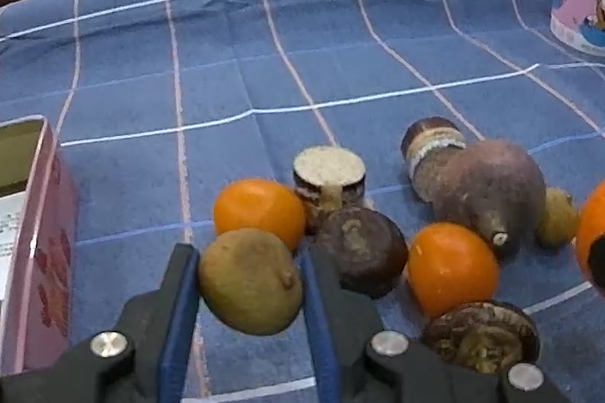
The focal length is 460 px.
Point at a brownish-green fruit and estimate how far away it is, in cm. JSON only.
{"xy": [251, 284], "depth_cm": 10.2}
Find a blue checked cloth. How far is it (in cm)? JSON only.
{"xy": [180, 82], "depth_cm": 34.4}
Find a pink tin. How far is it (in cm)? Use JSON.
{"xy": [594, 2], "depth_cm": 31.9}
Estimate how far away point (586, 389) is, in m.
0.113
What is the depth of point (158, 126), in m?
0.293
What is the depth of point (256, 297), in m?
0.102
